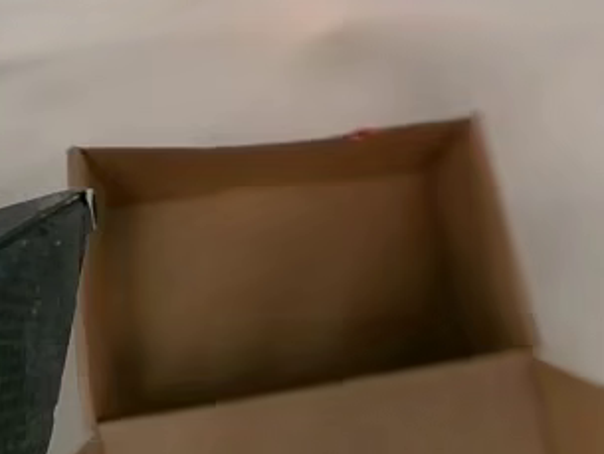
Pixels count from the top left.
<question>please estimate depth for the point at 133,266
No need to be exact.</question>
<answer>Roughly 0.34 metres.</answer>
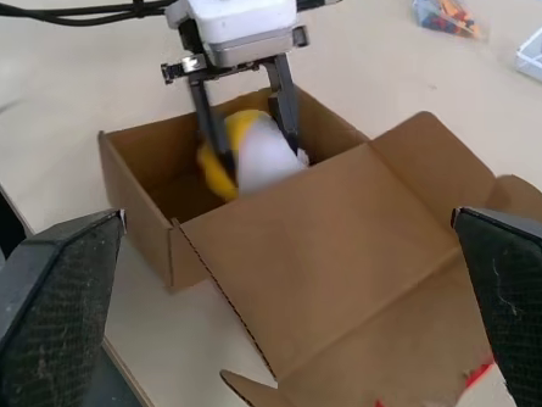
<question>please estimate depth for the point at 311,162
No need to be exact.</question>
<answer>Roughly 0.36 metres.</answer>
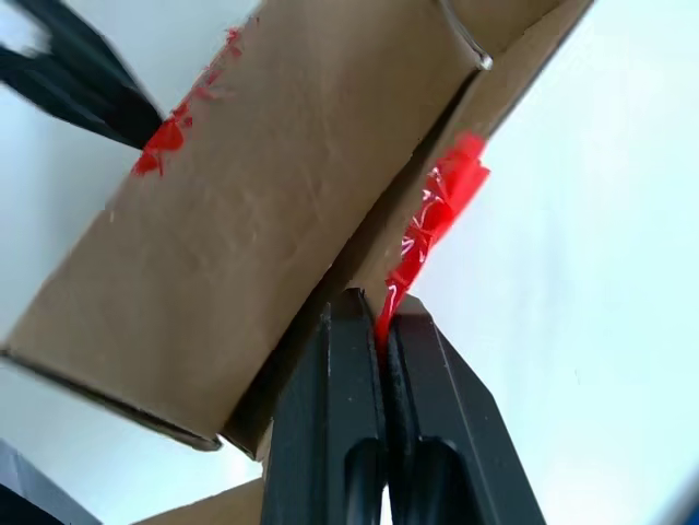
<question>please estimate depth for the point at 451,193
No need to be exact.</question>
<answer>Roughly 0.07 metres.</answer>
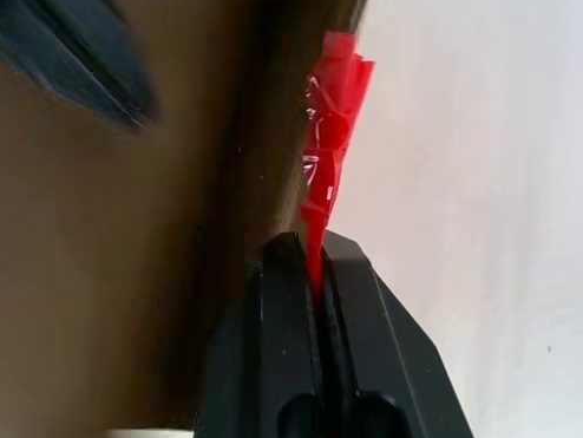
<question>please estimate depth for the point at 347,113
No need to be exact.</question>
<answer>Roughly 0.08 metres.</answer>
